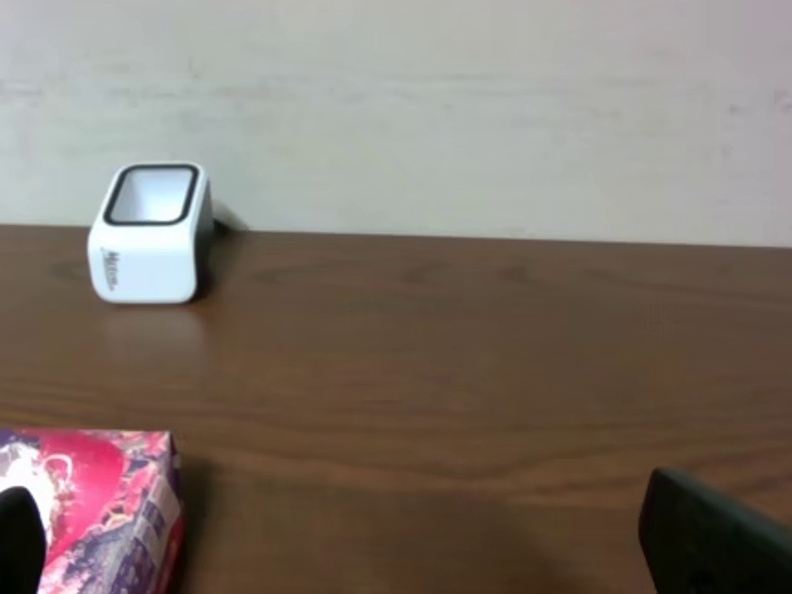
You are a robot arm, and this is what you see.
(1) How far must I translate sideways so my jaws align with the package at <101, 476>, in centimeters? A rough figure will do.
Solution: 10 cm to the left.
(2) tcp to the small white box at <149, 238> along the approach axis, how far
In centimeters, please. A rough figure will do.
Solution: 38 cm.
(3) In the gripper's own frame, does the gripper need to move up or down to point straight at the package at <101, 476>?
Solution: Down.
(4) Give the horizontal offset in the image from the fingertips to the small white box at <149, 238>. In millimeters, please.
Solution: 144 mm to the left.
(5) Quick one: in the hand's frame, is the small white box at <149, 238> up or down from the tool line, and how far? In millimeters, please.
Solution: 66 mm down.
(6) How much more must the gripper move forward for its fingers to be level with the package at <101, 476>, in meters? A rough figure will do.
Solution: 0.13 m.
